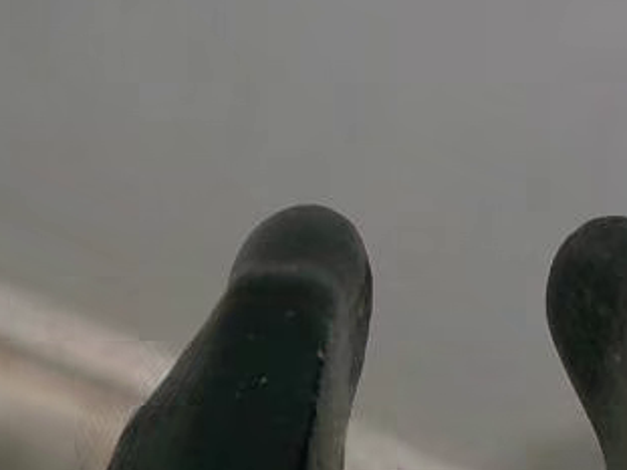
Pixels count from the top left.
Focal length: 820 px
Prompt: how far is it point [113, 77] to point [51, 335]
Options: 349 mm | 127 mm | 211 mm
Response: 349 mm

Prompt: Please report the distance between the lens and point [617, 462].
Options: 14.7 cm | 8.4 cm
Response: 8.4 cm

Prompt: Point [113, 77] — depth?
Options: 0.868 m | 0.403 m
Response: 0.403 m

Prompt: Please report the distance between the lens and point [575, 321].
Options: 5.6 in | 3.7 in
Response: 3.7 in

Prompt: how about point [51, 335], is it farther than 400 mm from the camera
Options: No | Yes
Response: Yes

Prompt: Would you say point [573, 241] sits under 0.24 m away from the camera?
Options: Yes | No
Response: Yes

